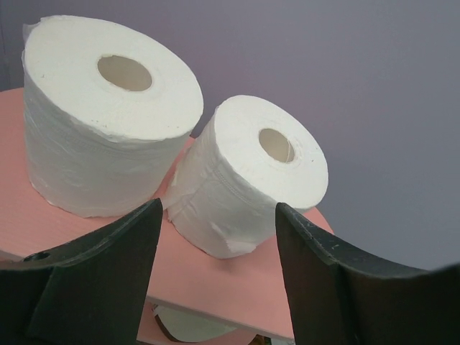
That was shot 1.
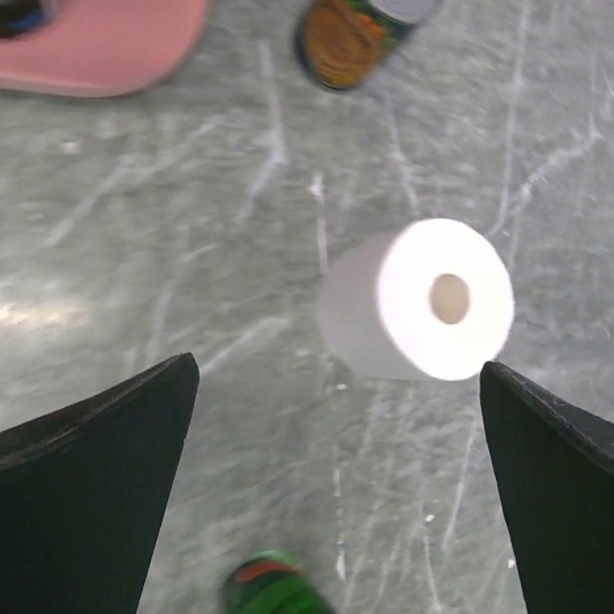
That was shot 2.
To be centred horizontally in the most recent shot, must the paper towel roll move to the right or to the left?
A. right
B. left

B

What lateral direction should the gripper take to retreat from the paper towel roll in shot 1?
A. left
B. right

B

